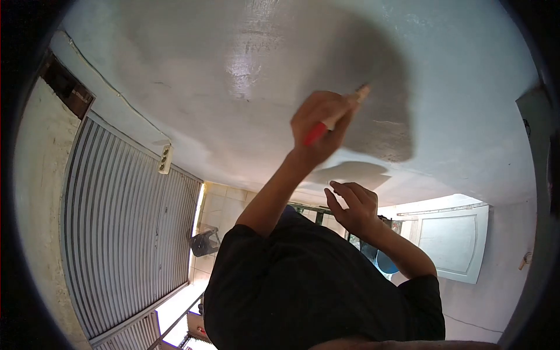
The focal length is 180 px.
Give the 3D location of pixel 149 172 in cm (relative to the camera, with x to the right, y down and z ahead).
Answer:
(-122.1, -2.4, 124.4)

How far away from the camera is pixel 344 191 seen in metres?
0.310

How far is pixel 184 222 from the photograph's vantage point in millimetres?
2055

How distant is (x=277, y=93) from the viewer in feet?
1.303

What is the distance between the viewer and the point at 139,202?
3.772 ft

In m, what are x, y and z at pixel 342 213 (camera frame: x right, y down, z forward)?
(0.107, 0.074, 0.335)

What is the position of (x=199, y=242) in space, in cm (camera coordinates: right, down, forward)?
(-108.3, 82.6, 191.2)

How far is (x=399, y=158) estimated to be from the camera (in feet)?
1.893

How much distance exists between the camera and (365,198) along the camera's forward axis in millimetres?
296

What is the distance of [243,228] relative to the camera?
36.7cm

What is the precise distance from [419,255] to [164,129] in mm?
1088

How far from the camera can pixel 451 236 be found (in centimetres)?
123.5

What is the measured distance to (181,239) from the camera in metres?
1.940
